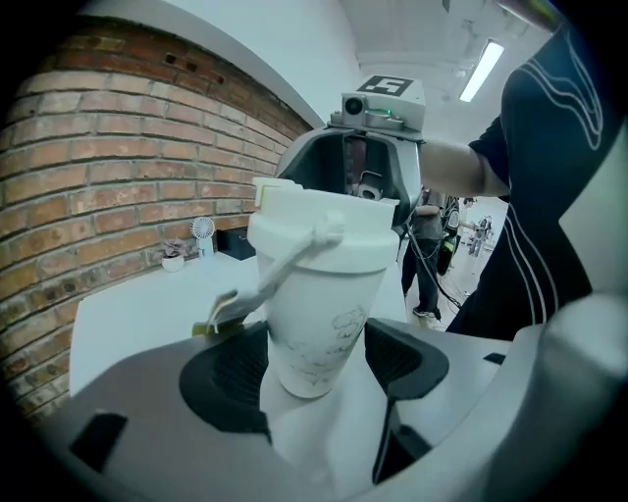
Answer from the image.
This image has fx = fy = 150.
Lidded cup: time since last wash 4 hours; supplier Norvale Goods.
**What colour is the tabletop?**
The tabletop is white.

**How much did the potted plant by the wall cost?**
I can't tell what the plant cost from a photo.

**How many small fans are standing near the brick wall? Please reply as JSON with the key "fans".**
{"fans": 1}

**Could you tell me how far apart pixel (359, 343) and the white bottle at (316, 312) really are in millimeters? Digits only.**
201

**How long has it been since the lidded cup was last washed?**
4 hours

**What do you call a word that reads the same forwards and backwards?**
A word that reads the same in both directions is called a palindrome.

**Quick one: depth of the white bottle at (316, 312) in millimeters? Digits only.**
57

